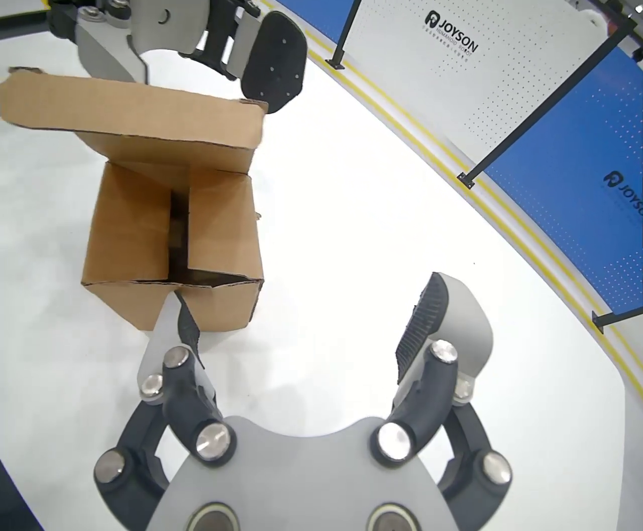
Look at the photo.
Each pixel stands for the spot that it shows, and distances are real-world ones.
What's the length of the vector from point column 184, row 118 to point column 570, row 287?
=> approx 2658 mm
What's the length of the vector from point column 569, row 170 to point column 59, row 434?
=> approx 2310 mm
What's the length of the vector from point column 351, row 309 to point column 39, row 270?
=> approx 257 mm
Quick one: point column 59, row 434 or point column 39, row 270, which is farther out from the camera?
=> Point column 39, row 270 sits farther back.
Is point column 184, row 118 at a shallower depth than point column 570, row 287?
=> Yes.
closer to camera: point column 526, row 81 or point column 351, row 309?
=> Point column 351, row 309 is nearer.
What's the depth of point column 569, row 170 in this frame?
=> It's about 1386 mm away.
